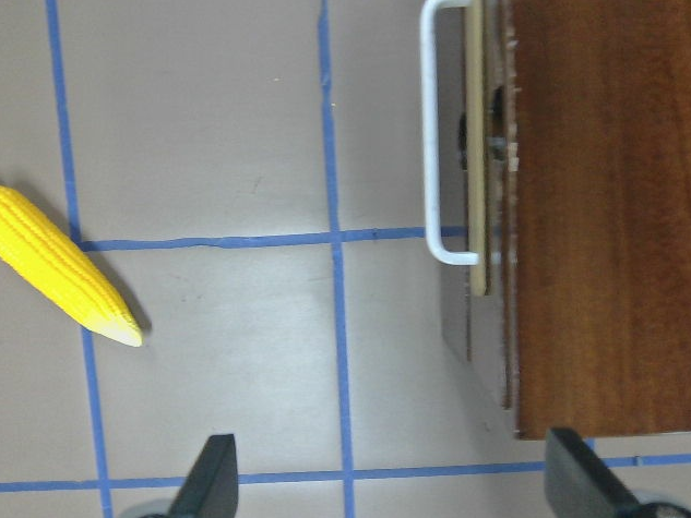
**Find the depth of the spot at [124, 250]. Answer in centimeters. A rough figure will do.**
48

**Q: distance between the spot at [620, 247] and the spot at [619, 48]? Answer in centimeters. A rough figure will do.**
10

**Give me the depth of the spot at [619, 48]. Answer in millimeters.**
252

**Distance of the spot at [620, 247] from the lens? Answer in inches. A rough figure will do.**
10

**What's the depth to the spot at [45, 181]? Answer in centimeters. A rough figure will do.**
47

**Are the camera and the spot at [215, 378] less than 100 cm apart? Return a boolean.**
True

